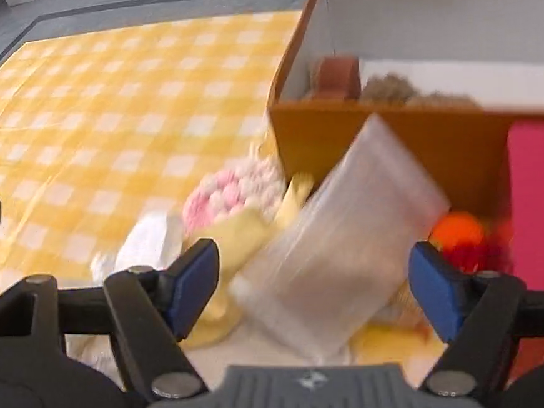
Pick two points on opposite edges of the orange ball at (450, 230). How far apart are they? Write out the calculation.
True size ≈ 3.7 cm
Endpoints: (428, 236), (481, 223)
Size in the image = √((481 − 428)² + (236 − 223)²) = 55 px
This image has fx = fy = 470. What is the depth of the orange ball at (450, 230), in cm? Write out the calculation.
Depth = focal length × true size ÷ size in the image = 470 × 3.7 ÷ 55 = 31.6 cm
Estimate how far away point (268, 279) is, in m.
0.276
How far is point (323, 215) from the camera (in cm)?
28.8
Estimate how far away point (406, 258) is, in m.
0.284
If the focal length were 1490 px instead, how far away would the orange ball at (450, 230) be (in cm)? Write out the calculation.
Depth = focal length × true size ÷ size in the image = 1490 × 3.7 ÷ 55 = 100.2 cm
